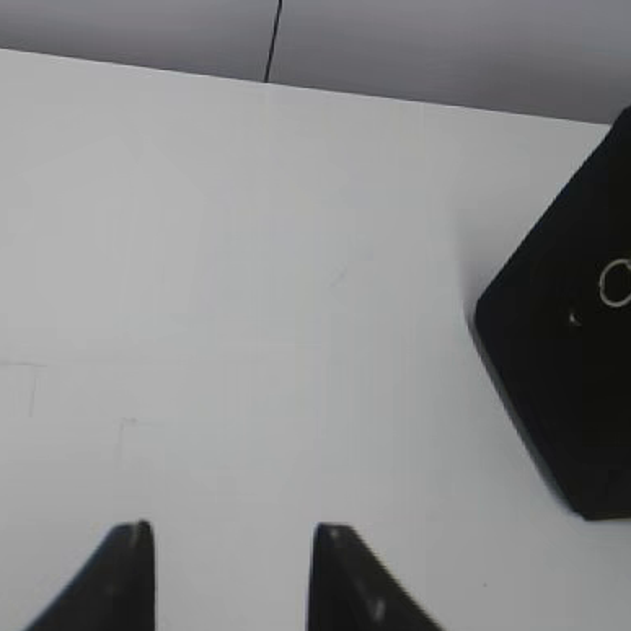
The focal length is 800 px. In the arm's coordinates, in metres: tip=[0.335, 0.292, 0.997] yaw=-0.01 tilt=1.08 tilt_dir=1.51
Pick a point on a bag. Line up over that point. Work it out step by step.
Bag: at (605, 325)
Where the gripper would land: below the picture
Offset right in the picture ~ 0.197 m
Offset up in the picture ~ 0.219 m
Picture right, in the arm's axes = (cos(yaw), sin(yaw)) = (cos(-0.01), sin(-0.01)) = (1.000, -0.010)
Picture up, in the arm's axes = (-sin(yaw), cos(yaw)) = (0.010, 1.000)
Move = offset right * picture right + offset up * picture up = 0.197 * (1.000, -0.010) + 0.219 * (0.010, 1.000) = (0.199, 0.217) m
Goal = tip + move = (0.335, 0.292) + (0.199, 0.217) = (0.534, 0.509) m
Length of the move = sqrt(0.199**2 + 0.217**2) = 0.294 m
Already lined up (within 0.02 m)? 0.294 >= 0.02, so no
